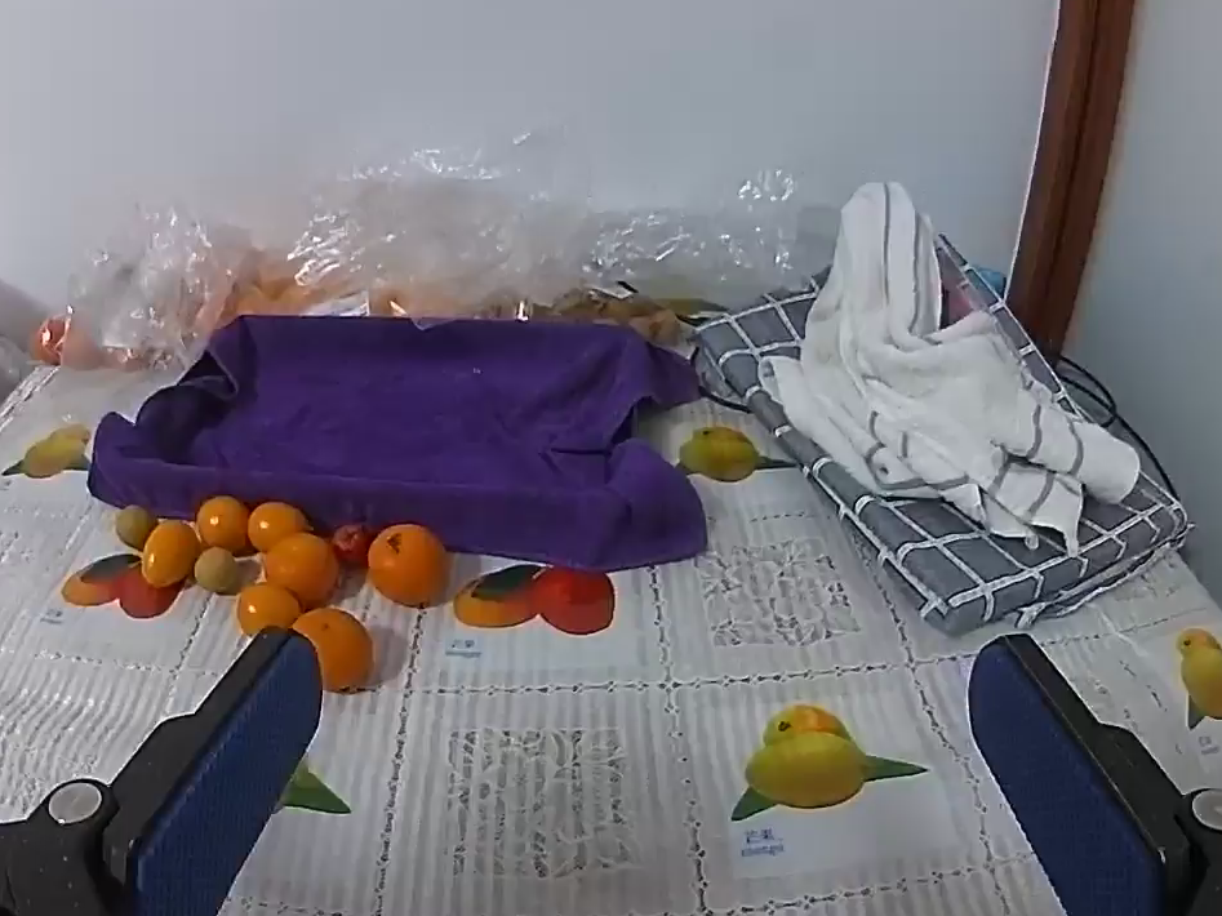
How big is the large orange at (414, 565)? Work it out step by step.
Real span ~ 4.1 cm
Endpoints: (369, 554), (447, 574)
Span in the image = sqrt((447 - 369)**2 + (574 - 554)**2) = 81 px
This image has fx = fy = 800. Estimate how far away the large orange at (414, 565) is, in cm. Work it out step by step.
Distance from the camera = focal length * real span / span in the image = 800 * 4.1 / 81 = 40.5 cm
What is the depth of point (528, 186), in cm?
60.7
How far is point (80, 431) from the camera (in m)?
0.501
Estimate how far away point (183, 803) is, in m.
0.064
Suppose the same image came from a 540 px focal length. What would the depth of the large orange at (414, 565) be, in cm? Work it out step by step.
Distance from the camera = focal length * real span / span in the image = 540 * 4.1 / 81 = 27.3 cm
